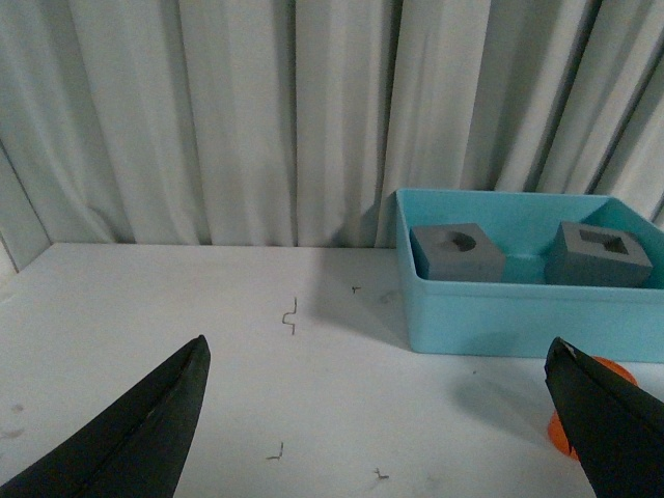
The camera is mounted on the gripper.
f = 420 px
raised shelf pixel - not visible
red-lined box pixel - not visible
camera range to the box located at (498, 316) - 0.422 m
